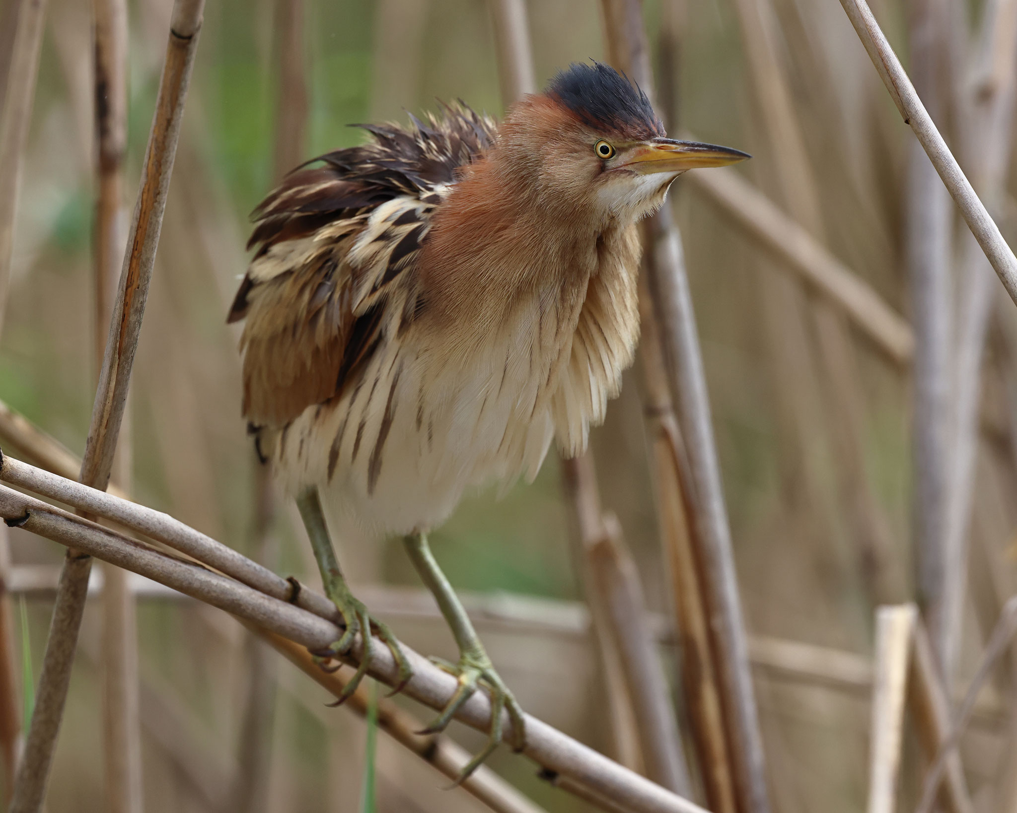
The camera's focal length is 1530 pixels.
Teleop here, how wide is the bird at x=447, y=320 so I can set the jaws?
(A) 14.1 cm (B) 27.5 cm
A

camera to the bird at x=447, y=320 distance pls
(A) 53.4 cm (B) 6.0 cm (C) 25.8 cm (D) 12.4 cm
A

